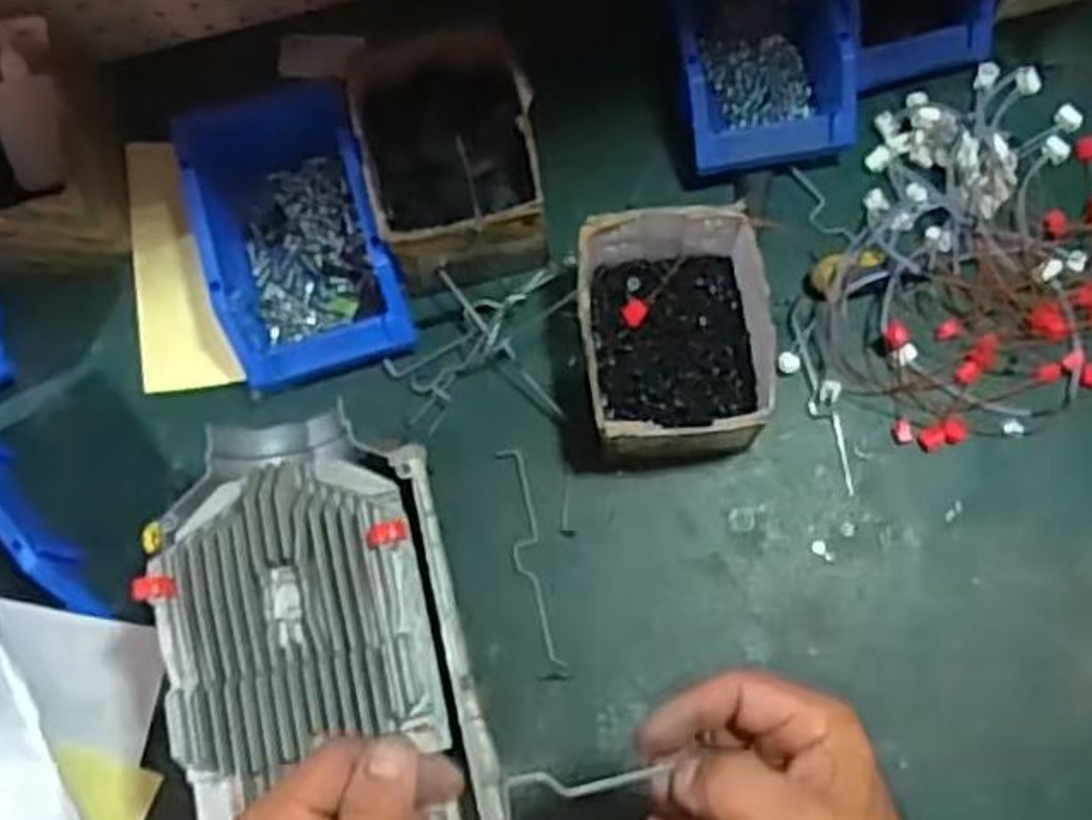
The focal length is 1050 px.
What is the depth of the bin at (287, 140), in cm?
71.4
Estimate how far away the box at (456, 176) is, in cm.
72.2
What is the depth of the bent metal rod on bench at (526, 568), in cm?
70.1
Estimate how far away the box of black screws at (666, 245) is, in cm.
69.0
